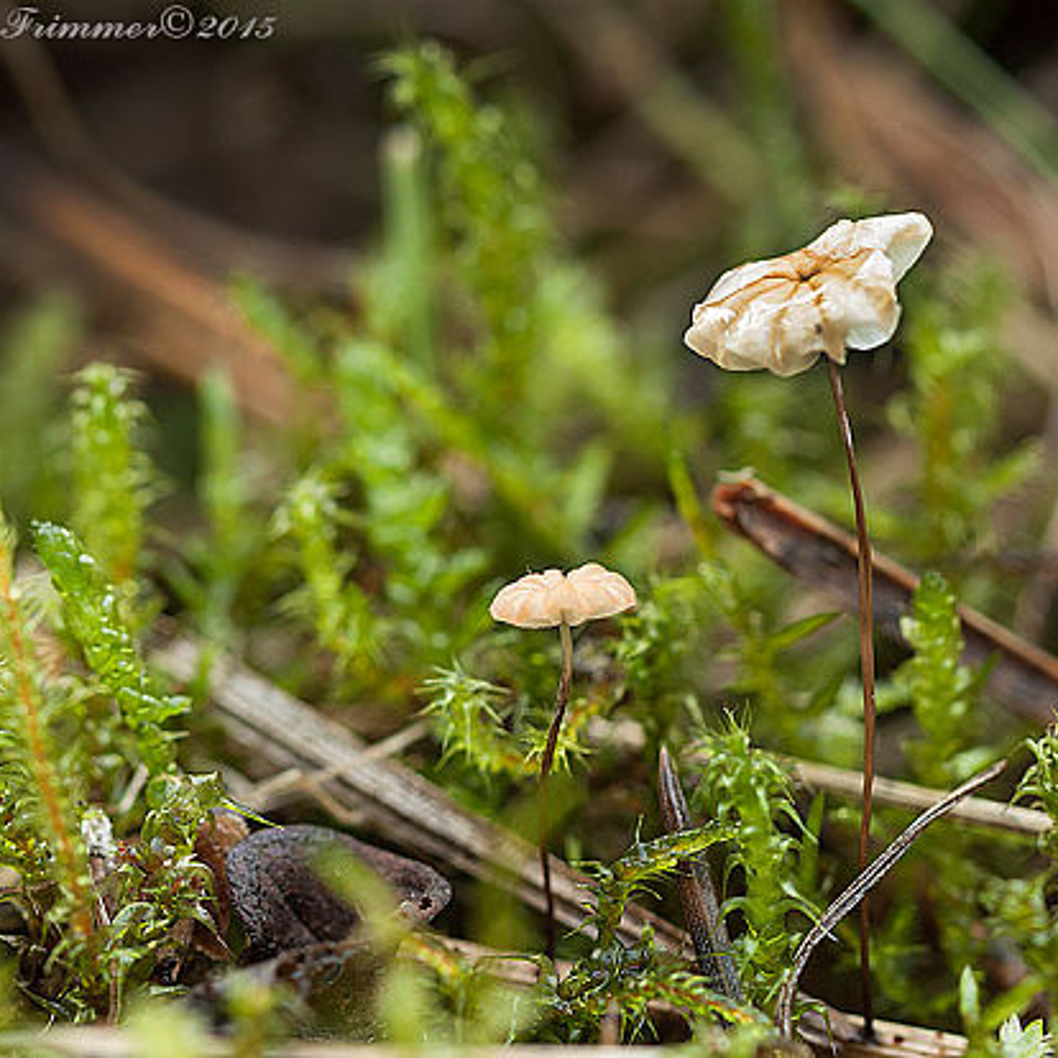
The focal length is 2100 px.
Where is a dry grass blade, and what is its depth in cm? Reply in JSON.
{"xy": [867, 885], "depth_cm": 9.6}
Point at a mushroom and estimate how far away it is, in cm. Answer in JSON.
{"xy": [790, 343], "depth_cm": 9.1}
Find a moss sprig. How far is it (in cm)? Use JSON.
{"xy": [39, 732], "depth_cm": 9.4}
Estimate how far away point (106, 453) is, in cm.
12.1
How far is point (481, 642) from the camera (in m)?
0.111
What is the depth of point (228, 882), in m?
0.096
